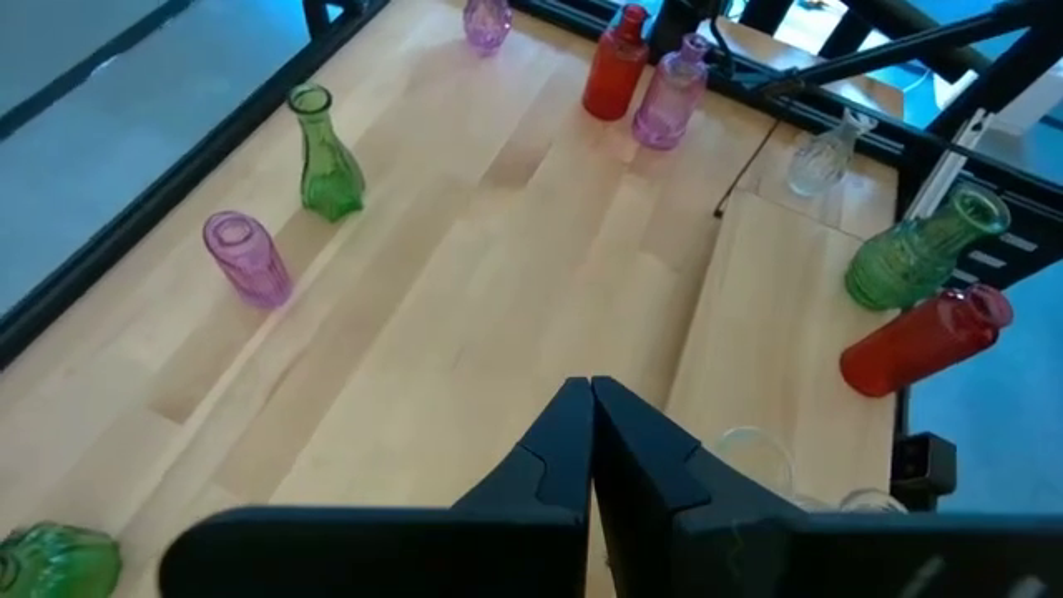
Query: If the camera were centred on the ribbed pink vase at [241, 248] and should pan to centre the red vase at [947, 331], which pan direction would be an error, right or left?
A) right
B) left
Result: B
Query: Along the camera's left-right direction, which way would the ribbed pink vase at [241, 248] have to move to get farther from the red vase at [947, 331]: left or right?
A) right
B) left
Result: B
